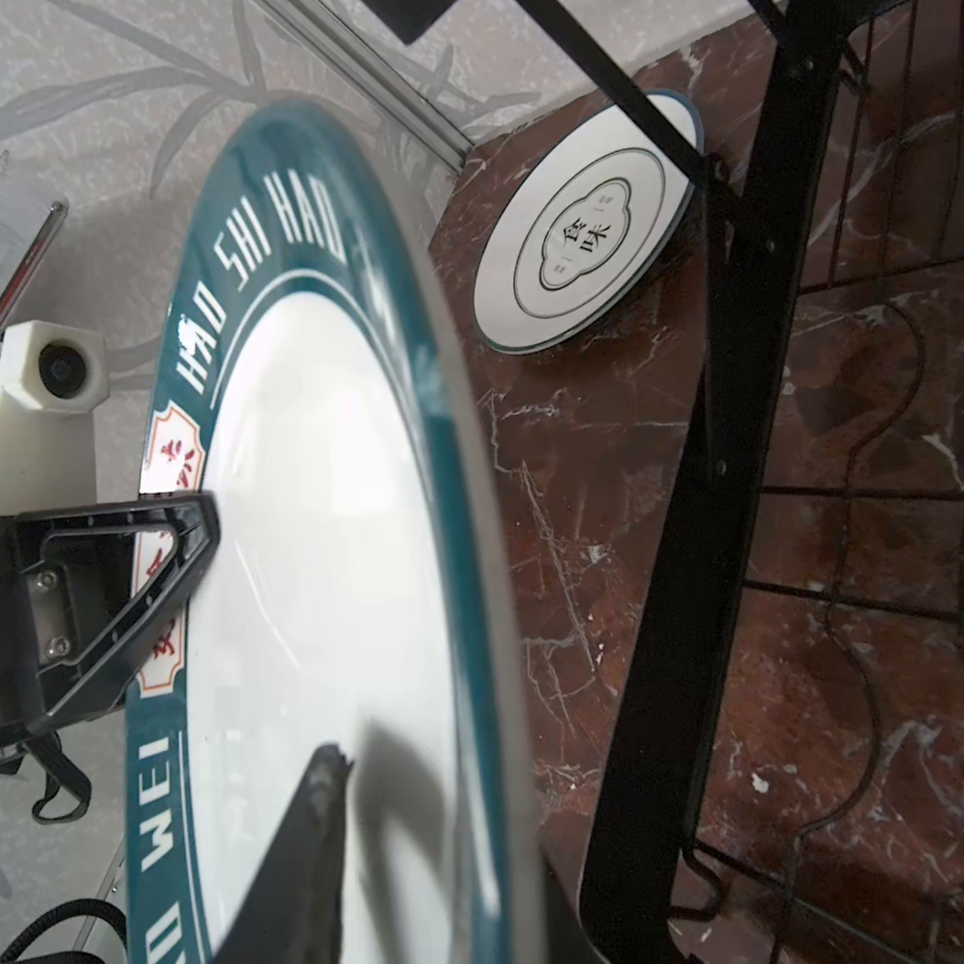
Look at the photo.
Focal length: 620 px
1. Suppose the image were accidentally flipped top-to-bottom. On which side of centre would the dish rack at (963, 649) then be, right or left?
right
2. Which side of the teal-rimmed white plate at (273, 637) would you tap to send it toward the middle of the picture, right or left?
left
